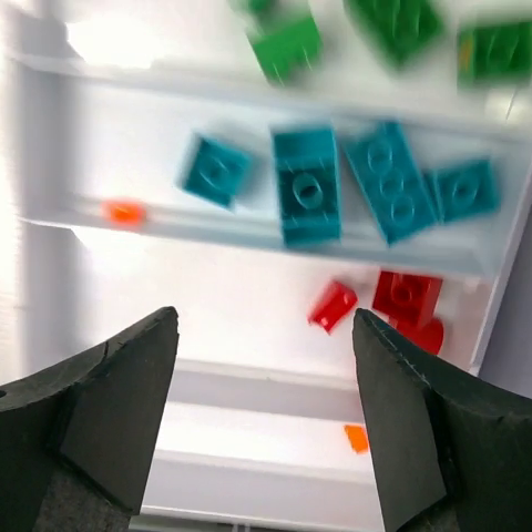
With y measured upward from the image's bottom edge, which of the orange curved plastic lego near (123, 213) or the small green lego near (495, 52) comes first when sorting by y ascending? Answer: the orange curved plastic lego
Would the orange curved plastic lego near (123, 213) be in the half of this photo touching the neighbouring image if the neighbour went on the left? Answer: yes
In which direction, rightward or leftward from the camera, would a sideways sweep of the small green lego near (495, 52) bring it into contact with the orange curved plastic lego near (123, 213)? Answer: leftward
